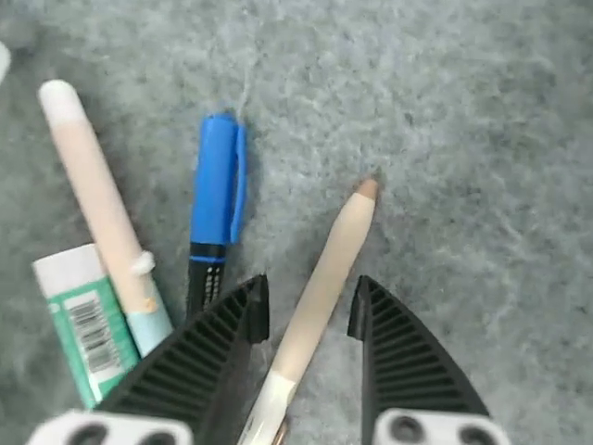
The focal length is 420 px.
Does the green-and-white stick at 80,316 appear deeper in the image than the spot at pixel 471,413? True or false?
true
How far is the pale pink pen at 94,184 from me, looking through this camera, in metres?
0.140 metres
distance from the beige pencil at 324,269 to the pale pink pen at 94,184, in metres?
0.082 metres
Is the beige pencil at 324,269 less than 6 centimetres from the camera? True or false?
false
